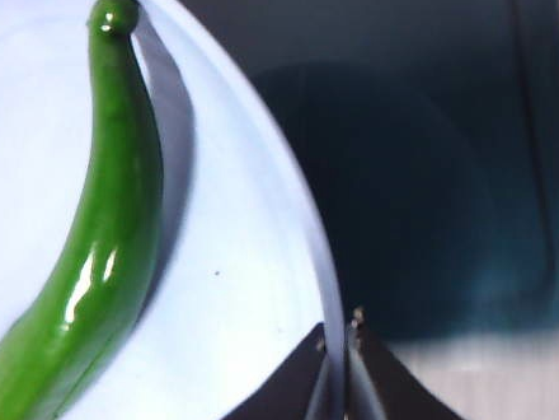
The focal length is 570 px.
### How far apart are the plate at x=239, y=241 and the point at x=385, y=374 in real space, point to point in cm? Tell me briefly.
That's roughly 6.3 centimeters.

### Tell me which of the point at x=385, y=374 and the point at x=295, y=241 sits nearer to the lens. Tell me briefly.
The point at x=385, y=374 is closer to the camera.

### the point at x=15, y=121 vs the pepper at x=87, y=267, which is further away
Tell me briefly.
The point at x=15, y=121, by depth.

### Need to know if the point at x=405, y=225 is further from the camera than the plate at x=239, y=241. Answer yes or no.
yes

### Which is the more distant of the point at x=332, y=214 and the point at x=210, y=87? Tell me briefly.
The farther one is the point at x=332, y=214.

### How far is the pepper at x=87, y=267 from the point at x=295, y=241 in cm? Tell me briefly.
Estimated: 5.4 centimeters.

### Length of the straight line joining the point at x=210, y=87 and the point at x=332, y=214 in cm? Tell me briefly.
roughly 8.2 centimeters

